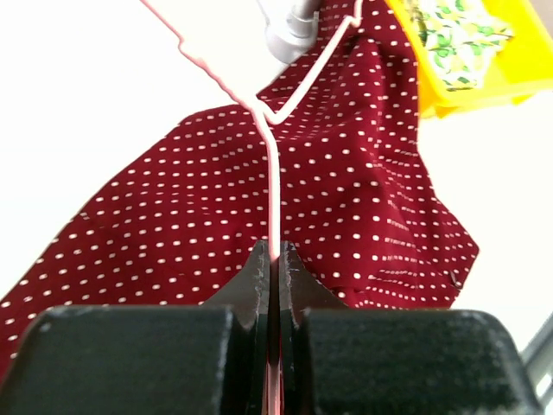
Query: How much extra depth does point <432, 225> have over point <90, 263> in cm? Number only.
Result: 7.7
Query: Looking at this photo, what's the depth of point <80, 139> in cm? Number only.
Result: 28.3
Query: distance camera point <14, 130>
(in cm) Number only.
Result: 26.9
